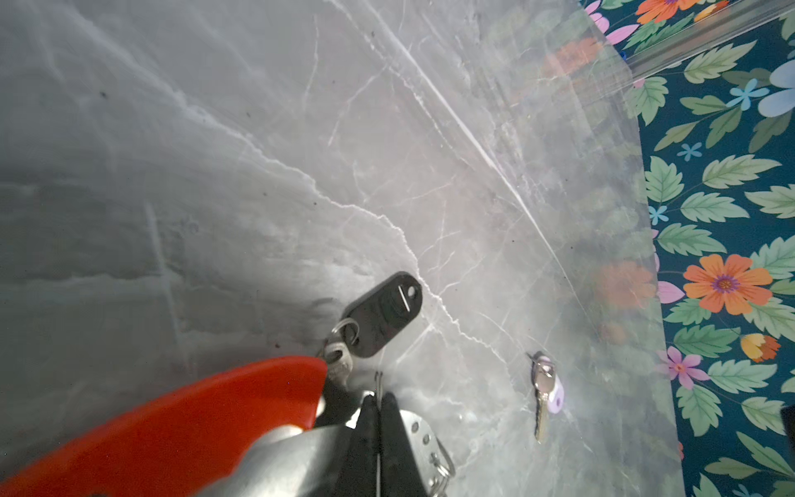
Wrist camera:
Q1. Using a camera-centered coordinate system with x right, y up, z backward, where is the black tag, in millimeters?
A1. (0, -27, -130)

Q2. Can you work out the 3D position of the key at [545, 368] relative to the camera? Please use x right, y up, z backward and give the numbers in millimeters.
A2. (123, -82, -208)

